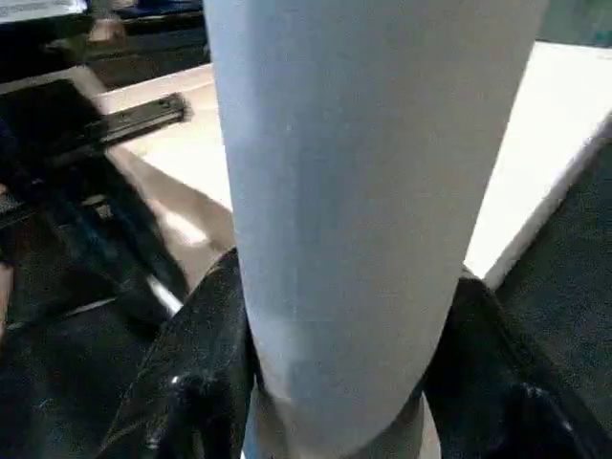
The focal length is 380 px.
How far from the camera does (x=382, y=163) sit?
0.048 m

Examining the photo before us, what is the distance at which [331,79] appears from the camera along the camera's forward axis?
0.142 feet

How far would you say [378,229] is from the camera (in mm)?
52
